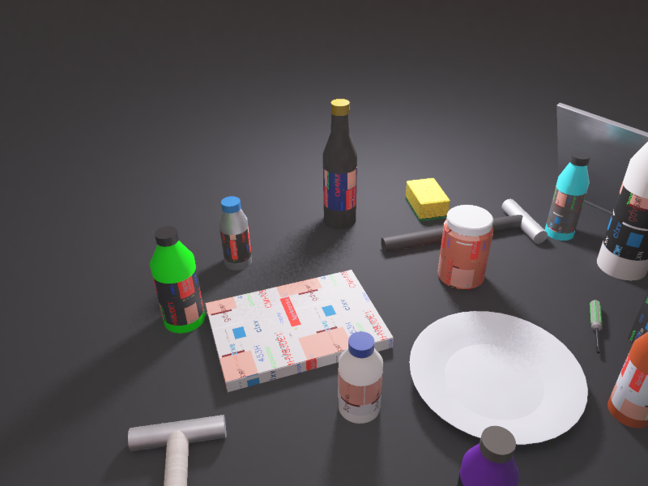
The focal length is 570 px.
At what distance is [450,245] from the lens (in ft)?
2.814

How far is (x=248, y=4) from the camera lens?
2425 millimetres

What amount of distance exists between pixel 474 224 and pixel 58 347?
625 mm

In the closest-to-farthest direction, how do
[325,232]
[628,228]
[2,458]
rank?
[2,458], [628,228], [325,232]

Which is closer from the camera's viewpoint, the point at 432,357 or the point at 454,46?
the point at 432,357

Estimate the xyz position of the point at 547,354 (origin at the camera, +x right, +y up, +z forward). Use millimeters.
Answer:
(302, -151, 768)

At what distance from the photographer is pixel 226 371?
0.744m

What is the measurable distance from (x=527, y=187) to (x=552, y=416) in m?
0.582

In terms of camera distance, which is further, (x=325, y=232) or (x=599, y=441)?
(x=325, y=232)

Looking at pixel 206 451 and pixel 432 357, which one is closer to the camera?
pixel 206 451

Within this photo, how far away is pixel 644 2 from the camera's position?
2.360 metres

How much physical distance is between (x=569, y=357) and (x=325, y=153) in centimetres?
49.6

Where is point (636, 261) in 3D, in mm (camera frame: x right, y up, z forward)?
(488, -29, 888)

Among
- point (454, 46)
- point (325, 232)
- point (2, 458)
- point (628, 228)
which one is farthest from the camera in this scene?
point (454, 46)

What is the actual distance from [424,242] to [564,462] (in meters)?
0.428

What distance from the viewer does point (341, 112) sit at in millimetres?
923

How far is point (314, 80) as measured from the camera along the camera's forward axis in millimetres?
1667

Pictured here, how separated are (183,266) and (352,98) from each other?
0.929m

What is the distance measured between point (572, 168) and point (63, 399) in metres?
0.839

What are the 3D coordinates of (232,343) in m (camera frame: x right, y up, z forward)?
(-0.126, -0.138, 0.785)

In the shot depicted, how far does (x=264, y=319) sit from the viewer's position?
0.822 meters

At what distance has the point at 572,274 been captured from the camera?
924mm

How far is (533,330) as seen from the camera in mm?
794
